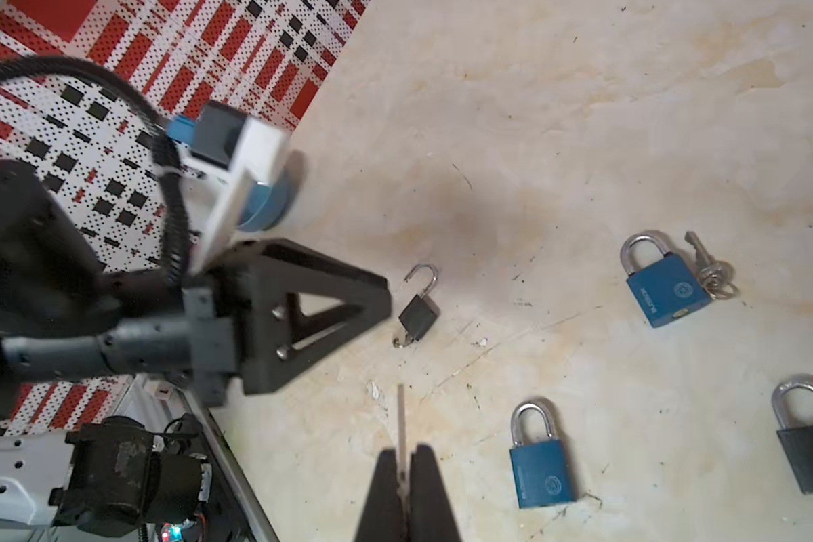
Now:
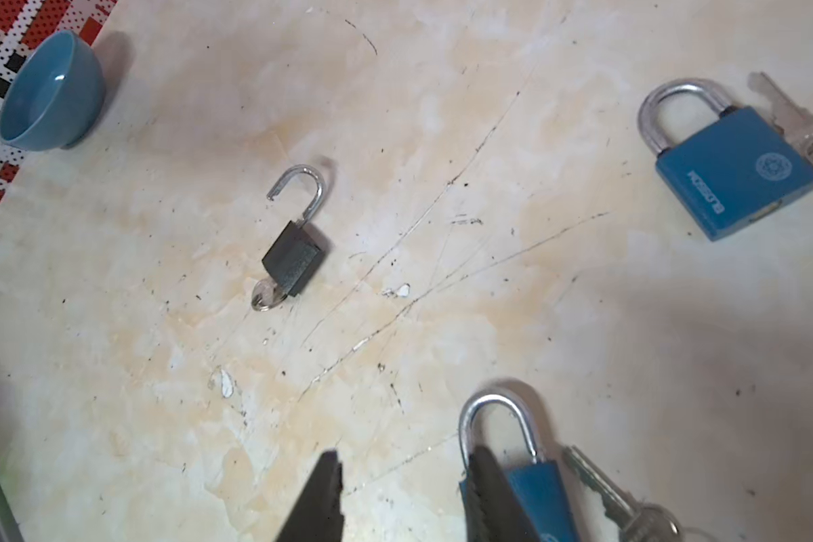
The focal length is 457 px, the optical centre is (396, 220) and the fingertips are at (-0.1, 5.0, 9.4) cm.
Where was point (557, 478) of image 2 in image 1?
[561, 450]
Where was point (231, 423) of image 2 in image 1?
[378, 414]
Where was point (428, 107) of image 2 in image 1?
[502, 229]
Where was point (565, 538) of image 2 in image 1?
[562, 480]
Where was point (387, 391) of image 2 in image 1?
[472, 400]
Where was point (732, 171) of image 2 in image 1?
[662, 290]
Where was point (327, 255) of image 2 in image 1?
[438, 317]
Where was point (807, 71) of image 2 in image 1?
[718, 233]
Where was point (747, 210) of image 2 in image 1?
[669, 312]
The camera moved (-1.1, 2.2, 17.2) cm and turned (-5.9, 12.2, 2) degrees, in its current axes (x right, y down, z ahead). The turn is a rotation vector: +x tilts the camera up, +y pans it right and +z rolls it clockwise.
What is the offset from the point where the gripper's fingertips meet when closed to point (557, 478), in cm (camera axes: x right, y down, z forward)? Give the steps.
In image 1: (561, 450)
Lens distortion: small
Without the rotation = (561, 450) rotated by (5.9, -12.2, -2) degrees = (459, 380)
Parallax in x = 459 − 557 = -98 px
Pixels from centre = 459 − 396 = 63 px
Depth = (focal length × move right − pixels from centre × move ahead) / parallax = (457 × (-1.1) − 63 × 17.2) / (-98) = (-502.7 − 1083.6) / (-98) = -1586.3 / (-98) = 16.2 cm
Right of the camera ≈ 5.6 cm
Down from the camera ≈ 8.7 cm
From the fingertips = (right, down, depth) − fingertips = (5.6, 8.7, 16.2) − (-0.1, 5.0, 9.4) = (5.7, 3.7, 6.8) cm
Between the fingers? no
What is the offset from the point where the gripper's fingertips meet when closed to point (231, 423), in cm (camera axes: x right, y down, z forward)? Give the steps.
In image 1: (378, 414)
Lens distortion: small
Without the rotation = (378, 414) rotated by (5.9, -12.2, -2) degrees = (287, 367)
Parallax in x = 287 − 231 = 56 px
Pixels from centre = 287 − 396 = -109 px
Depth = (focal length × move right − pixels from centre × move ahead) / parallax = (457 × (-1.1) − (-109) × 17.2) / 56 = (-502.7 − (-1874.8)) / 56 = 1372.1 / 56 = 24.5 cm
Right of the camera ≈ -8.9 cm
Down from the camera ≈ 10.3 cm
From the fingertips = (right, down, depth) − fingertips = (-8.9, 10.3, 24.5) − (-0.1, 5.0, 9.4) = (-8.8, 5.3, 15.1) cm
Between the fingers? no
